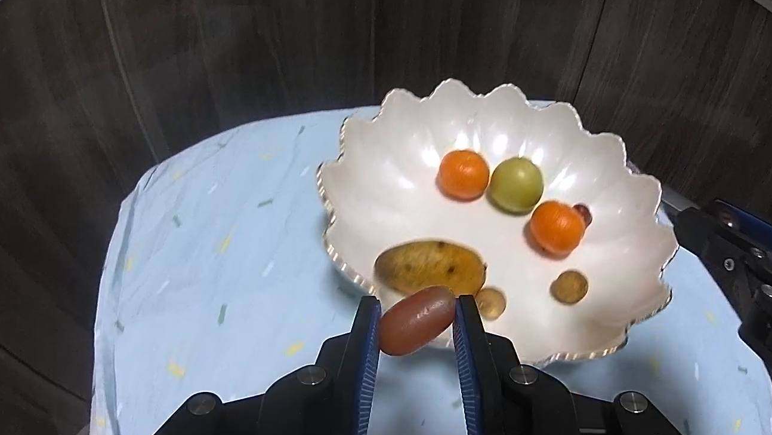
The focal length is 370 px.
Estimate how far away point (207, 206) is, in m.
0.307
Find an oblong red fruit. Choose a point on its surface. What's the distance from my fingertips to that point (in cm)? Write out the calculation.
Where the fingertips would meet: pixel (414, 309), depth ≈ 13.1 cm
Oblong red fruit: pixel (417, 327), depth ≈ 11.3 cm
Forward = object depth - fingertip depth = 11.3 - 13.1 = -1.8 cm
Right of the fingertips ≈ 0.1 cm
Down from the fingertips ≈ 0.1 cm
Total distance = √(forward² + right² + down²) = √((-1.8)² + 0.1² + 0.1²) = 1.8 cm
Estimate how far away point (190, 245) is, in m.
0.275
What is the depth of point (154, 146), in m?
0.389
